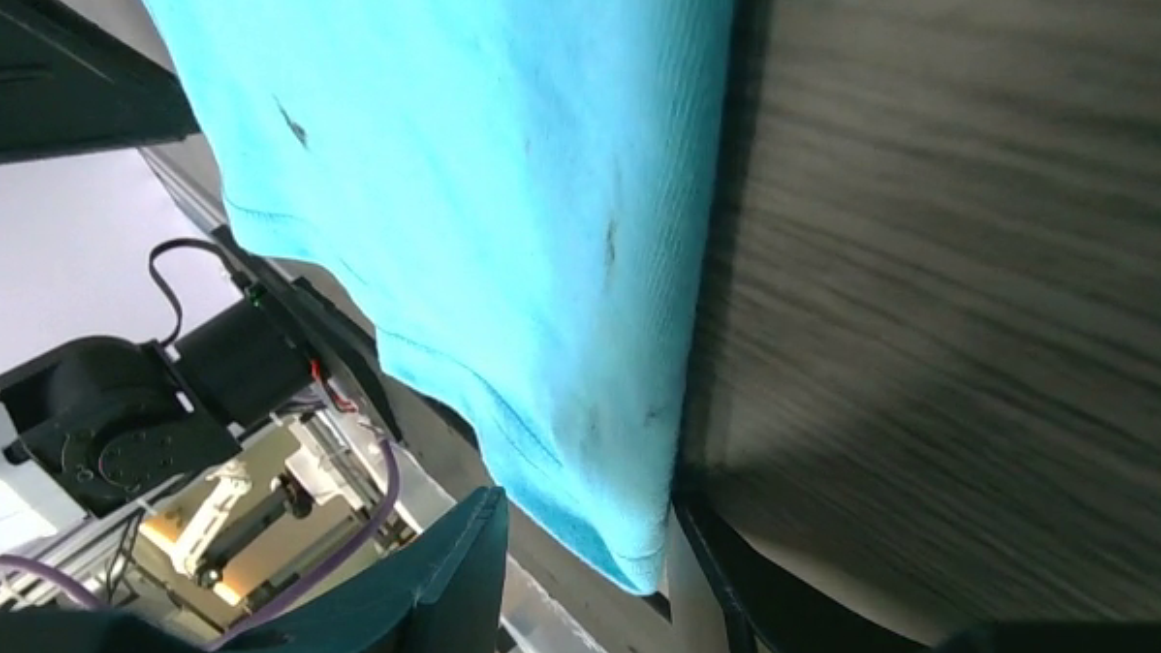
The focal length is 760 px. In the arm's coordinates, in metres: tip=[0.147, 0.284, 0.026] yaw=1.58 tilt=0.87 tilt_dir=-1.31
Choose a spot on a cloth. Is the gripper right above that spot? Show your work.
Cloth: at (464, 128)
Going straight down, the gripper lands at: (597, 490)
Offset right in the image ≈ -0.039 m
Offset up in the image ≈ 0.059 m
Image right, in the arm's axes = (cos(yaw), sin(yaw)) = (cos(1.58), sin(1.58)) = (-0.009, 1.000)
Image up, in the arm's axes = (-sin(yaw), cos(yaw)) = (-1.000, -0.009)
Move = offset right × image right + offset up × image up = -0.039 × (-0.009, 1.000) + 0.059 × (-1.000, -0.009) = (-0.059, -0.040) m
New position = tip + move = (0.147, 0.284) + (-0.059, -0.040) = (0.088, 0.244) m
Length of the move = √((-0.059)² + (-0.040)²) = 0.071 m
Lined up (within 0.02 m)? 0.071 ≥ 0.02, so no
